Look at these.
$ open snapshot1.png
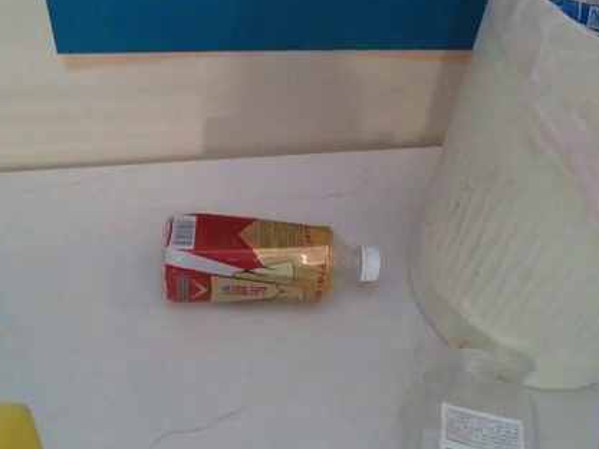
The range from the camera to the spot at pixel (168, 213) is 55.2 cm.
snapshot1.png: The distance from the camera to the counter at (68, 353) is 44.3 cm.
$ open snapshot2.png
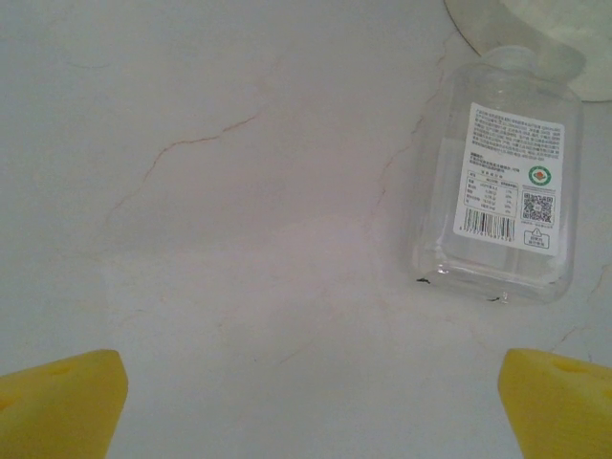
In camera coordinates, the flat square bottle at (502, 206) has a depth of 21.4 cm.
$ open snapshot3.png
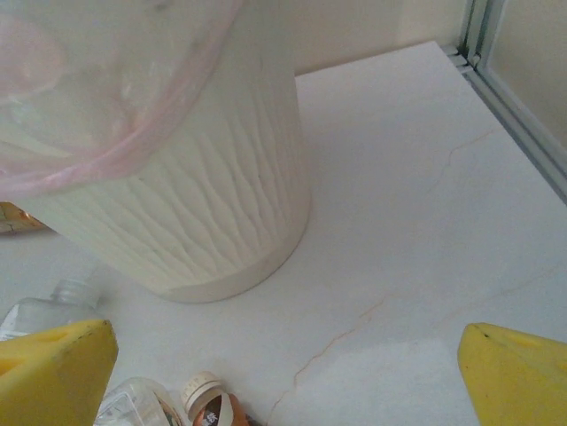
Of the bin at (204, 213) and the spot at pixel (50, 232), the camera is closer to the bin at (204, 213).
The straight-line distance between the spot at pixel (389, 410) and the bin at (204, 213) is 19.6 cm.
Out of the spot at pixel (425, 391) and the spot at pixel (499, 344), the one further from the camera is the spot at pixel (425, 391).
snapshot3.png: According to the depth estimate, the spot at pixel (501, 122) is 41.9 cm from the camera.
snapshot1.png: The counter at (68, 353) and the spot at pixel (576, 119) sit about 39.2 cm from each other.
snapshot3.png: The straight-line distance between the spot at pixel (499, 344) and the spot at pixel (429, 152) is 34.5 cm.
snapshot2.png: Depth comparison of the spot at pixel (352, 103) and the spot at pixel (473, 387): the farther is the spot at pixel (352, 103).
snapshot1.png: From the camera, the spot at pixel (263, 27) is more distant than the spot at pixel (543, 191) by 17.9 cm.
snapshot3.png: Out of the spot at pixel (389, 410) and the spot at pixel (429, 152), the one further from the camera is the spot at pixel (429, 152).
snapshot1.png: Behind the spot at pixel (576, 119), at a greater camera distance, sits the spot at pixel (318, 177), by 31.8 cm.
